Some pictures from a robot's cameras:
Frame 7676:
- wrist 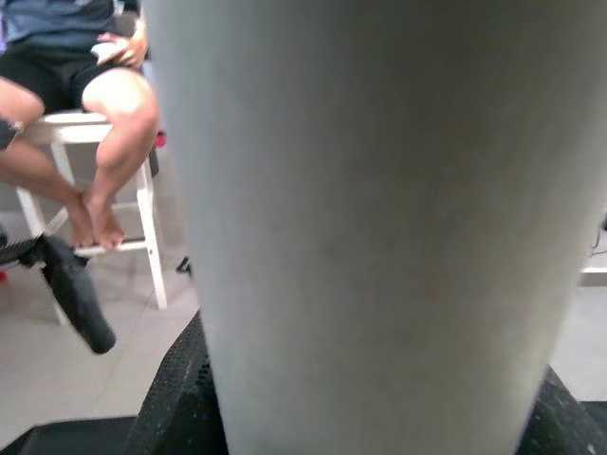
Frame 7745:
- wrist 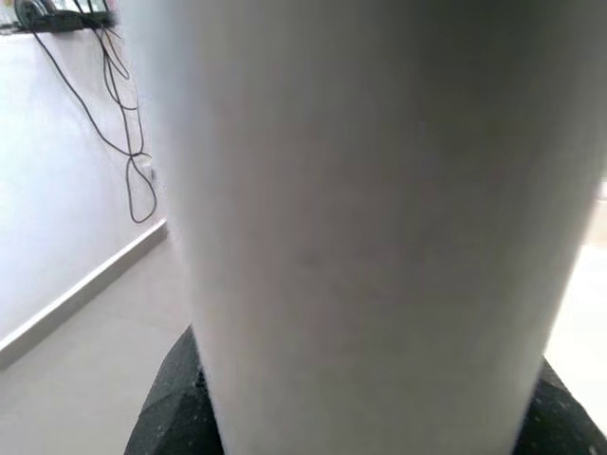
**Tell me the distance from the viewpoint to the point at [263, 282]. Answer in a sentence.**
The depth is 5 cm.

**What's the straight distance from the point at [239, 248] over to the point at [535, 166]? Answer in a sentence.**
The distance is about 4 cm.

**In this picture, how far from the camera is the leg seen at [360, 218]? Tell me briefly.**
5 cm or so.

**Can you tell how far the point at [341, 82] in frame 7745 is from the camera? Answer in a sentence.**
I'd estimate 5 cm.

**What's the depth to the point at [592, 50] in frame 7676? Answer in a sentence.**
The depth is 5 cm.

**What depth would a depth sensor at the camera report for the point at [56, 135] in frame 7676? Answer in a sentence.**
I'd say 103 cm.

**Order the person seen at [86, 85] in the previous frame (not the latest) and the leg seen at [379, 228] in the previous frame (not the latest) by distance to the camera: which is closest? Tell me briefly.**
Looks like the leg.

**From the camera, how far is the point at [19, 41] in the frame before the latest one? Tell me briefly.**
Roughly 98 cm from the viewpoint.

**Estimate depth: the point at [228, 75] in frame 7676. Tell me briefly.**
Somewhere near 5 cm.

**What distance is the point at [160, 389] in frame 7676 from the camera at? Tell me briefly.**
6 cm, roughly.

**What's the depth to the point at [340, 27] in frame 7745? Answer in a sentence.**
It's 5 cm away.

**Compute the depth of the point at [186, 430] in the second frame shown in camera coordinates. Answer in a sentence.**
The point at [186, 430] in the second frame shown sits about 6 cm away.

